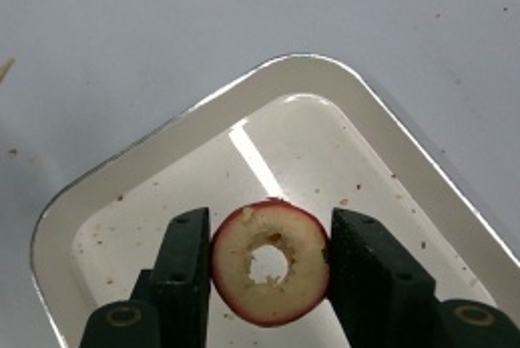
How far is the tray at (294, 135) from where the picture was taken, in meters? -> The depth is 0.186 m.
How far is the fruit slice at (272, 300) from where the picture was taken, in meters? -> The depth is 0.082 m.
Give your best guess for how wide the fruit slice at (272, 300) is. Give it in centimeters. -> About 2.1 cm across.
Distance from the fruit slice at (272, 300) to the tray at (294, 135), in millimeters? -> Close to 117 mm.
